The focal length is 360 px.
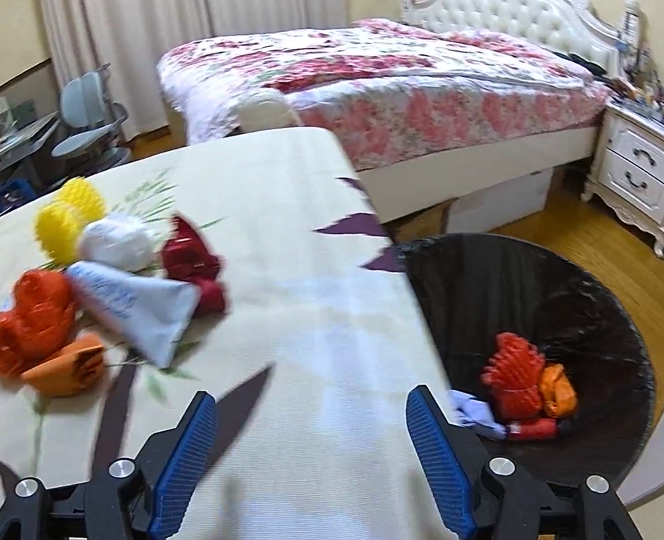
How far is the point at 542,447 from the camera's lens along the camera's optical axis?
9.73 inches

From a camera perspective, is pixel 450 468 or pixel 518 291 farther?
pixel 518 291

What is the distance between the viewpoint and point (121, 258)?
192 millimetres

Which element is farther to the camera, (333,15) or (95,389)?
(333,15)

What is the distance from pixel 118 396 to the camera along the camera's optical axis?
0.142 m

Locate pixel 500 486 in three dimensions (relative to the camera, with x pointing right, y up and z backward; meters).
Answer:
(0.040, -0.048, -0.064)

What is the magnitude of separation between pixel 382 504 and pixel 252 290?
13.0 cm

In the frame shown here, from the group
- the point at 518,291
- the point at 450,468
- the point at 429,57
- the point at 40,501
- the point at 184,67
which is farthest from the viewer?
the point at 184,67

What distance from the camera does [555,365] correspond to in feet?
1.009

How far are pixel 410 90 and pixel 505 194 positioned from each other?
686mm

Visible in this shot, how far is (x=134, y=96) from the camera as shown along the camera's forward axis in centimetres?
225.8

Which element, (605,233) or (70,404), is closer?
(70,404)

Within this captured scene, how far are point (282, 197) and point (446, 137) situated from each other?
731 millimetres

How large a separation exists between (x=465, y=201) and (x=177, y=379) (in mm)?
1137

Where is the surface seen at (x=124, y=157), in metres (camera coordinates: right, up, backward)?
(-1.401, 0.813, -2.070)

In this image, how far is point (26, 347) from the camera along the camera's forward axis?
139mm

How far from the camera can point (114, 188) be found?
327mm

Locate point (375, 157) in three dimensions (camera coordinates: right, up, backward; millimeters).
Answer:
(100, 258, -783)

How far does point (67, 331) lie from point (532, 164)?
1.397 m

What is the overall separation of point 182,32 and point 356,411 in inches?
118.51

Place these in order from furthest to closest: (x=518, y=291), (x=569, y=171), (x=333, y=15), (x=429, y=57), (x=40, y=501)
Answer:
(x=333, y=15), (x=569, y=171), (x=429, y=57), (x=518, y=291), (x=40, y=501)

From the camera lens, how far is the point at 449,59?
859mm

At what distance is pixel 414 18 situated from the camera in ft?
7.658
